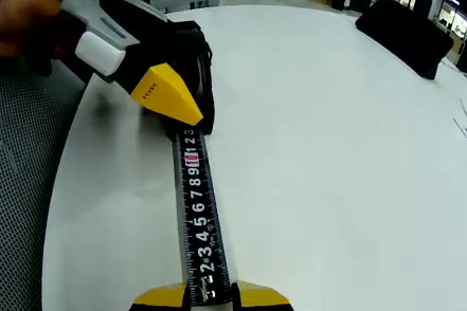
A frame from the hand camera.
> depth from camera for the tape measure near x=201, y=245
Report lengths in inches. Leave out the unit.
5.0
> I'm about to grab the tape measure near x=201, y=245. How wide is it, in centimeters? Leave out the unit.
2.4
